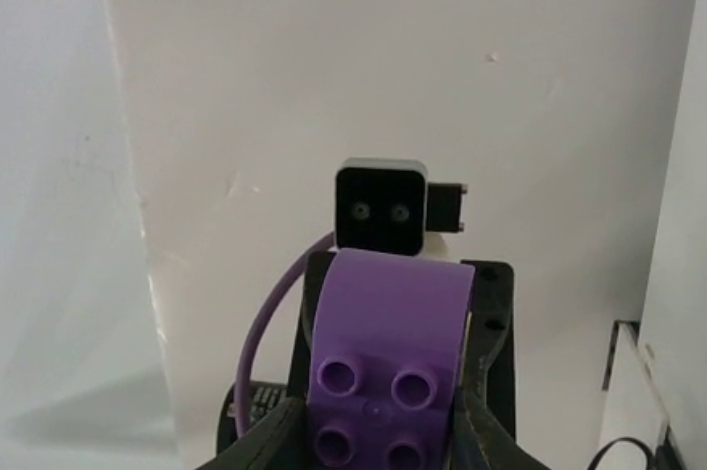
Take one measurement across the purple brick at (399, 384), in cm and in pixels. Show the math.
True size: about 3.0 cm
Edge pixels: (311, 372), (453, 392)
Size in the image = sqrt((453 - 311)^2 + (392 - 372)^2) = 143 px
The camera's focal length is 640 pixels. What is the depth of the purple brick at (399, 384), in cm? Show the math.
Distance from the camera = focal length * true size / size in the image = 640 * 3.0 / 143 = 13.4 cm
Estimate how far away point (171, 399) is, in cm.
82.1
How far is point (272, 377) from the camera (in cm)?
78.9
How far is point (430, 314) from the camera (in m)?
0.135
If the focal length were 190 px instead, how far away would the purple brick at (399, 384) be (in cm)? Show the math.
Distance from the camera = focal length * true size / size in the image = 190 * 3.0 / 143 = 4.0 cm
